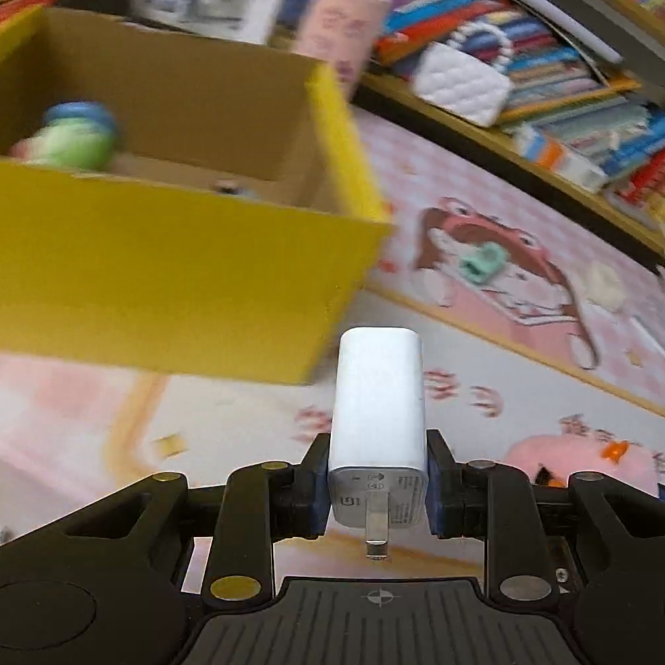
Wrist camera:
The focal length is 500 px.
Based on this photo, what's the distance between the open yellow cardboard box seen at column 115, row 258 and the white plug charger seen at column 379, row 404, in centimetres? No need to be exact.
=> About 14 centimetres apart.
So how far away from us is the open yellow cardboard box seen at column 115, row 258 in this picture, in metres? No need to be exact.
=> I'd say 0.19 metres.
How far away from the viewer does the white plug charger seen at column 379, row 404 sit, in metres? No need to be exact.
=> Estimated at 0.13 metres.
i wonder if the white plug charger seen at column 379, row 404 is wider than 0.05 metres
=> Nope
